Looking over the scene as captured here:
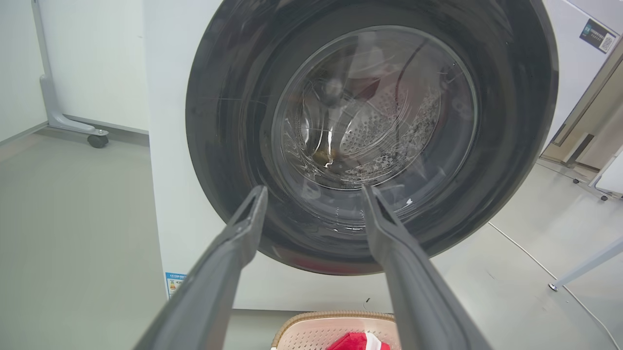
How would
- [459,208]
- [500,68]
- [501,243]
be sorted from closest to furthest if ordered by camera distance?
[500,68] → [459,208] → [501,243]

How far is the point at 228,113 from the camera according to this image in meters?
0.322

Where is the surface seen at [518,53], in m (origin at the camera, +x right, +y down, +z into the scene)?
(0.255, -0.164, 0.282)

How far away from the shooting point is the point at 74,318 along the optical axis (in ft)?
1.446

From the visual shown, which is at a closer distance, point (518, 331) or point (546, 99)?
point (546, 99)

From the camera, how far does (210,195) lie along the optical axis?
0.393 m

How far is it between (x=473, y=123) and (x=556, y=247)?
1737 mm

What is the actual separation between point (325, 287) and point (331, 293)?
0.101ft

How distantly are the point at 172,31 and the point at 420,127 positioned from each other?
38.3 cm

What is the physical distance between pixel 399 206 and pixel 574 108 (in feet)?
1.017

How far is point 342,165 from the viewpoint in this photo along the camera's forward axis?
44.9 cm

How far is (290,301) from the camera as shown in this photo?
23.76 inches

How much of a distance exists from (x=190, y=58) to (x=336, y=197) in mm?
320

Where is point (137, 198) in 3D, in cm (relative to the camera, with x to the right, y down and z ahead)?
(-55.2, 3.8, 73.7)

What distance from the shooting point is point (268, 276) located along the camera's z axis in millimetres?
543

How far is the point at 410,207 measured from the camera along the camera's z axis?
442 mm

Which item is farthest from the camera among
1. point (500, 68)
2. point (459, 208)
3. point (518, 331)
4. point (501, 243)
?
point (501, 243)

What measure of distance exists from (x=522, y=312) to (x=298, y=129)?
117.5 cm

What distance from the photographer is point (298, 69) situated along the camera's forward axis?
1.027 feet

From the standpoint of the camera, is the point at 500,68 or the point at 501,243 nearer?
the point at 500,68

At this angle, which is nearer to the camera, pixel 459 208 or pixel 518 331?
pixel 459 208

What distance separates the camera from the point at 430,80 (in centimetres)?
34.3

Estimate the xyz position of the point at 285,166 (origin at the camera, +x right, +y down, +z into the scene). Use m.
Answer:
(-0.047, -0.034, 0.416)
